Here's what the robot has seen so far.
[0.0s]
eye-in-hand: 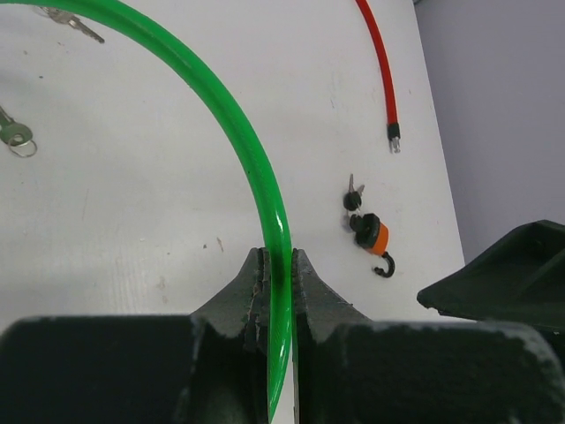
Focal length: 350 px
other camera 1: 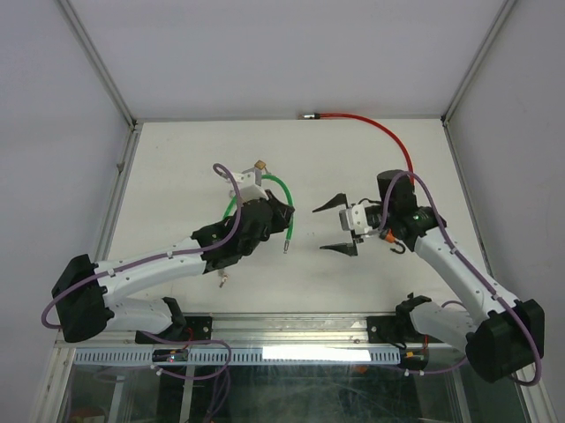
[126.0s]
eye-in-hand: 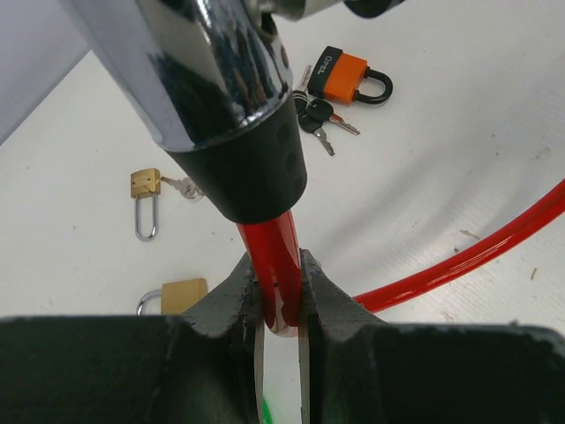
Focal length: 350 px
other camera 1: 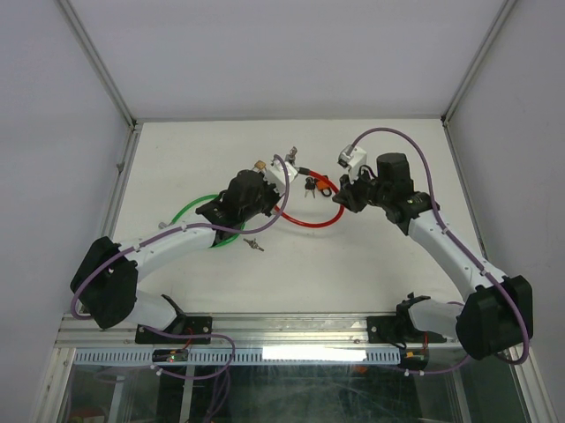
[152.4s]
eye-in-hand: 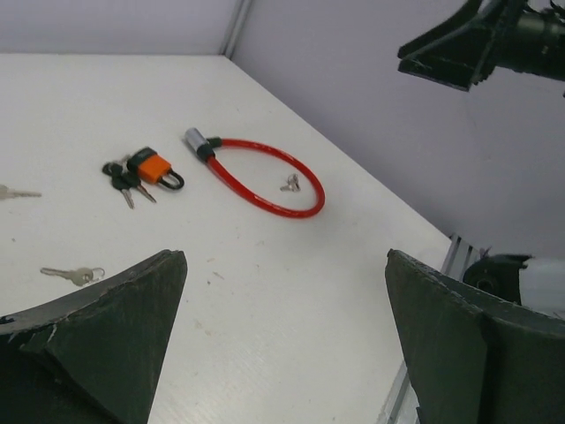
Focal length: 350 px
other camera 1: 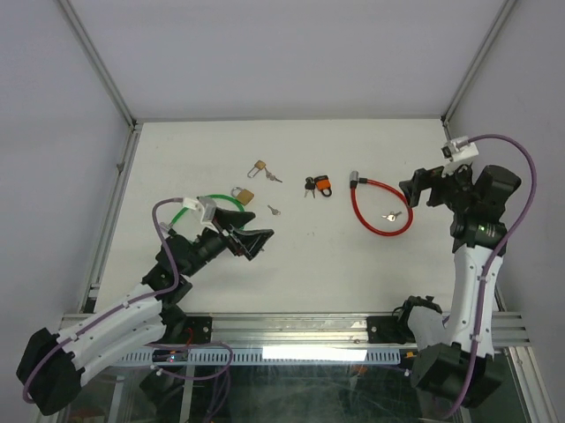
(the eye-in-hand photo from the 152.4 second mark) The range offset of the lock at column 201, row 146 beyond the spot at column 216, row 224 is 2.8 inches.
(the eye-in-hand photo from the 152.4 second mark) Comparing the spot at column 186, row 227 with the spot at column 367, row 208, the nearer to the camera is the spot at column 186, row 227.
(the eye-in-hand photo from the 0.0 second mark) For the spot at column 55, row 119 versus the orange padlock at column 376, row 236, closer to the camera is the spot at column 55, row 119.
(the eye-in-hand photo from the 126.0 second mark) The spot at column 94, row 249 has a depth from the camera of 14.2 inches.
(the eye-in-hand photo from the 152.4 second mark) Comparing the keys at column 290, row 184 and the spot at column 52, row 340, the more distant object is the keys at column 290, row 184.
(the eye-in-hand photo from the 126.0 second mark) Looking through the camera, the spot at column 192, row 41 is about 2.0 inches away.
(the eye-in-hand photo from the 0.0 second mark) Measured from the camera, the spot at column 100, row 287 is 10.6 inches away.
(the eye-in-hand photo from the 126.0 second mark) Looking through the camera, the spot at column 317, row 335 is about 2.4 inches away.
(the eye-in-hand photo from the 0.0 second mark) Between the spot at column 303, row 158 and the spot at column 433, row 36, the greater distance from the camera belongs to the spot at column 433, row 36.
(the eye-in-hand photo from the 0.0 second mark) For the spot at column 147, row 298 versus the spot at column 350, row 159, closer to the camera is the spot at column 147, row 298.
